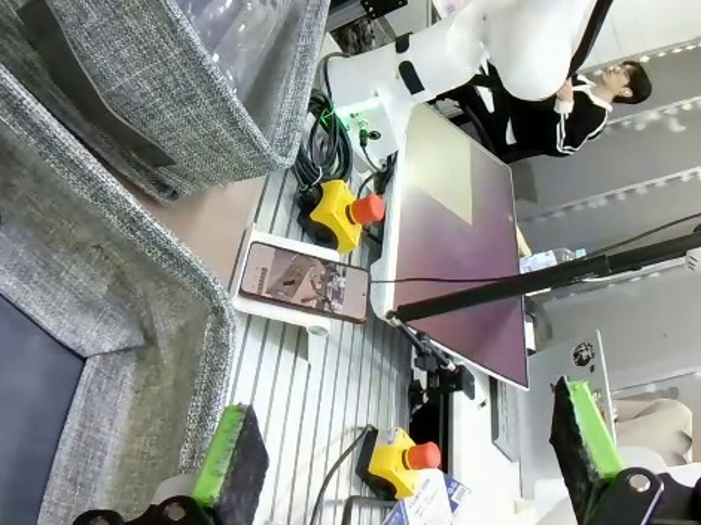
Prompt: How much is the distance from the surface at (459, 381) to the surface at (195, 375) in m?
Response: 0.665 m

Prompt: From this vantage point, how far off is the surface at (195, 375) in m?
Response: 0.252 m

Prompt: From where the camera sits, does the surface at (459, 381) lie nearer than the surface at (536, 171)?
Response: yes

